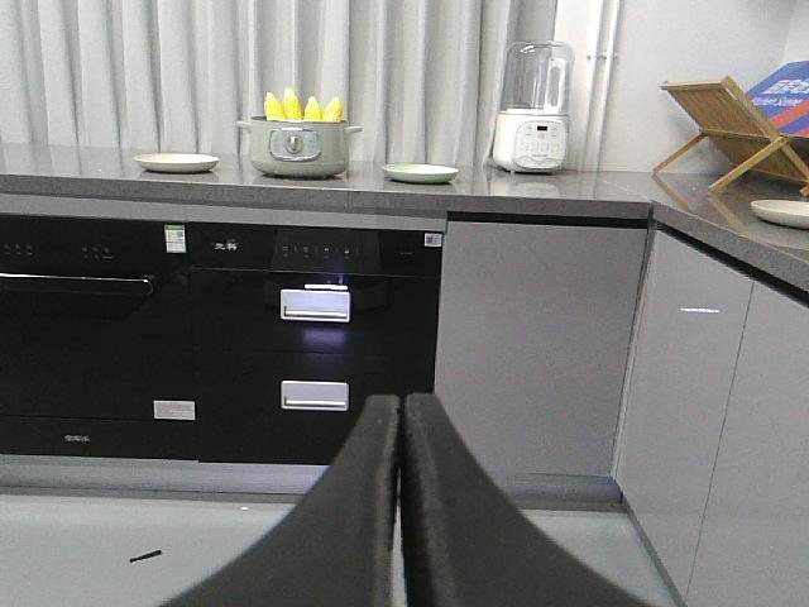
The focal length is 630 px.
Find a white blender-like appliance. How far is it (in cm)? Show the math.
Pixel: (532, 125)
Endpoints: (528, 171), (538, 42)
Apparent span = sqrt((538 - 528)^2 + (171 - 42)^2) = 129 px
True span ≈ 36.5 cm
Distance from the camera = focal length * true span / apparent span = 630 * 36.5 / 129 = 178.3 cm
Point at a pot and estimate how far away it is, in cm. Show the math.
Pixel: (287, 148)
Endpoints: (295, 175), (299, 120)
Apparent span = sqrt((299 - 295)^2 + (175 - 120)^2) = 55 px
True span ≈ 12.8 cm
Distance from the camera = focal length * true span / apparent span = 630 * 12.8 / 55 = 146.6 cm
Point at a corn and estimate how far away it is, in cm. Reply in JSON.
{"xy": [312, 108], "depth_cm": 163.3}
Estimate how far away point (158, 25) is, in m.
1.89
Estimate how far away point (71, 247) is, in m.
1.44
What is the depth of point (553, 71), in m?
1.80
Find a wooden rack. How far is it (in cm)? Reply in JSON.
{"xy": [728, 119], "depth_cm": 168.2}
